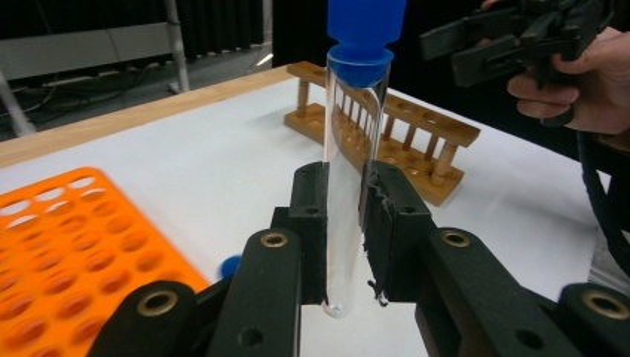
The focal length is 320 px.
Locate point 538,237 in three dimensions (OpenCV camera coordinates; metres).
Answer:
(0.235, 0.061, 0.333)

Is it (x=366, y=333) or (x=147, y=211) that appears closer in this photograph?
(x=366, y=333)

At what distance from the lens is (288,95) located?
0.544 m

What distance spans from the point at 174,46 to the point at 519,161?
1712 mm

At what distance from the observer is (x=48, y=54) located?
1356mm

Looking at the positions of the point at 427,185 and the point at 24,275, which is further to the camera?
the point at 427,185

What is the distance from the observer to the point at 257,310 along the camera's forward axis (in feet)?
0.173

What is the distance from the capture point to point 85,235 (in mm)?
222

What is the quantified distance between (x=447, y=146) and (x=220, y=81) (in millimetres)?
1959

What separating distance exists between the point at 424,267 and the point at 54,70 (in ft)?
6.016

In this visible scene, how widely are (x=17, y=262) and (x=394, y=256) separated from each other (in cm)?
24.3

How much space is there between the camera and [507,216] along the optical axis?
0.355 m

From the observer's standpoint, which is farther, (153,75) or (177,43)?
(153,75)

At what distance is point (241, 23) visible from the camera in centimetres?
240.4

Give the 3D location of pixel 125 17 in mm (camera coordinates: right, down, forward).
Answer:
(-1055, -904, 1788)

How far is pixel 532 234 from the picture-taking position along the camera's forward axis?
1.103ft

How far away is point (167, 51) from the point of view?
1.719 metres
